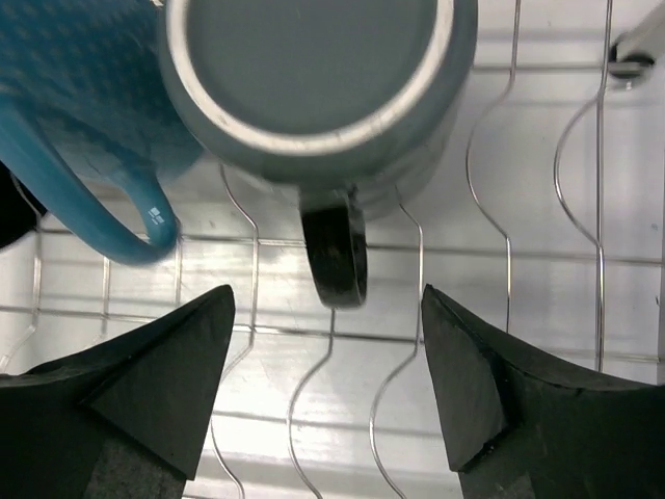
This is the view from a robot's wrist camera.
If the dark mug near (312, 62) and the teal mug near (73, 95) were swept rightward together in the camera's view, which of the dark mug near (312, 62) or the teal mug near (73, 95) would be at the back, liable to be bumped from behind?
The teal mug
Would you disagree or agree with calling it a mistake to say the teal mug near (73, 95) is left of the gripper from the camera's view?
Disagree
